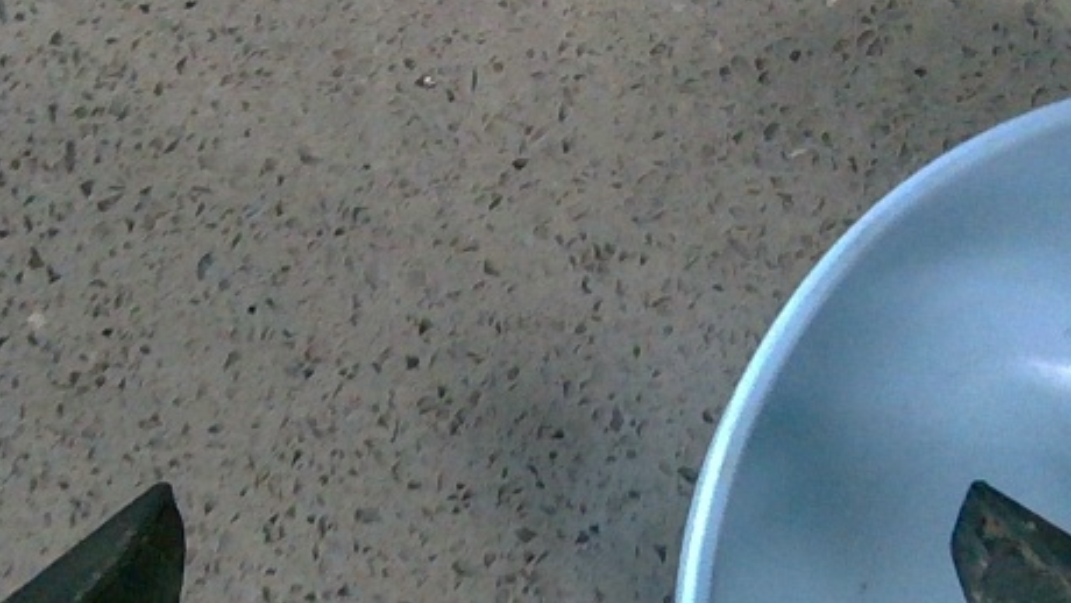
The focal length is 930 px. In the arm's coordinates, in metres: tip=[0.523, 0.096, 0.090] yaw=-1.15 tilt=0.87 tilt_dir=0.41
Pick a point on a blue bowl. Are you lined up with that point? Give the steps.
Blue bowl: at (1011, 329)
Spot straight below the gripper: (515, 560)
Error right in the image ≈ 0.080 m
Error up in the image ≈ 0.037 m
Image right, in the arm's axes = (cos(yaw), sin(yaw)) = (cos(-1.15), sin(-1.15)) = (0.408, -0.913)
Image up, in the arm's axes = (-sin(yaw), cos(yaw)) = (0.913, 0.408)
Move = error right × image right + error up × image up = 0.080 × (0.408, -0.913) + 0.037 × (0.913, 0.408) = (0.066, -0.058) m
Target = tip + move = (0.523, 0.096) + (0.066, -0.058) = (0.589, 0.038) m
Distance to move = √(0.066² + (-0.058)²) = 0.088 m
Lined up (within 0.02 m)? 0.088 ≥ 0.02, so no
